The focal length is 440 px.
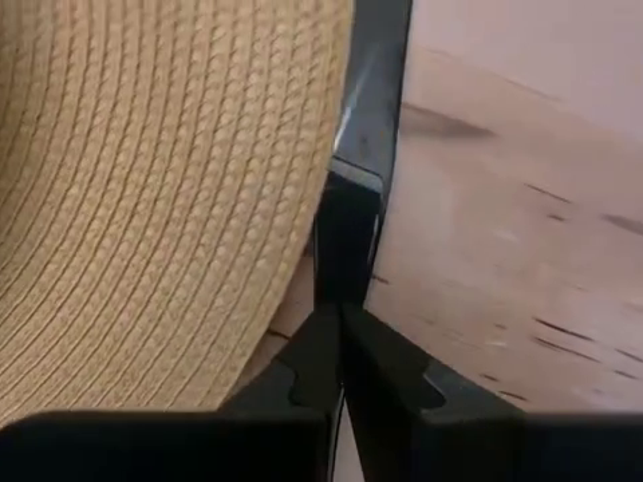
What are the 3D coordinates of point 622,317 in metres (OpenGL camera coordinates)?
(0.076, -0.020, -0.114)

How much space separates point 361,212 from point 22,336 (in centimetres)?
10.3

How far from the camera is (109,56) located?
116 millimetres

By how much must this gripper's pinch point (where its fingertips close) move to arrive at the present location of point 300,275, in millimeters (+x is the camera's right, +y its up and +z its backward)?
(-9, 10, -8)

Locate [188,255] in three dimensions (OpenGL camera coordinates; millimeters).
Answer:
(-36, -4, -116)

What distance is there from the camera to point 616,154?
0.372 feet

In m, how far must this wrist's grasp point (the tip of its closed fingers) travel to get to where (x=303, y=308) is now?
0.012

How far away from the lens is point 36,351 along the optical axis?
4.65 inches

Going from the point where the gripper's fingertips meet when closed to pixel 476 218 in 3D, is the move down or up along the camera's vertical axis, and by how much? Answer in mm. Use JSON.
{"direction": "up", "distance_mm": 25}

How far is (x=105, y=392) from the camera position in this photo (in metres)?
0.118

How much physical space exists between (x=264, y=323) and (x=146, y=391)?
3.9 cm

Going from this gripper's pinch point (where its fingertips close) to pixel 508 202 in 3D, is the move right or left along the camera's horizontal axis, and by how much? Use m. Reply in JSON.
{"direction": "right", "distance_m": 0.045}

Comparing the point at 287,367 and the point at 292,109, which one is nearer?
the point at 287,367

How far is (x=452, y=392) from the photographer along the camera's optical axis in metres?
0.063

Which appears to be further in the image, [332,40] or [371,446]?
[332,40]

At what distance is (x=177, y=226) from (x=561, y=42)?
110 mm

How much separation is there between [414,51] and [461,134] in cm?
2.5

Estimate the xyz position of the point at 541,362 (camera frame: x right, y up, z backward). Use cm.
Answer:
(5.7, -3.2, -11.6)

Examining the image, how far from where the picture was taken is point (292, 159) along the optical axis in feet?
0.377

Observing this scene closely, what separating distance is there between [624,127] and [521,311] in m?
0.053

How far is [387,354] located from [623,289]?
7.6 centimetres

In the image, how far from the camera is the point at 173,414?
1.34 inches

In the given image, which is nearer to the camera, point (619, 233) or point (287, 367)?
point (287, 367)

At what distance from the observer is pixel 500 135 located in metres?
0.114

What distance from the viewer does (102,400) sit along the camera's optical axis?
11.9cm
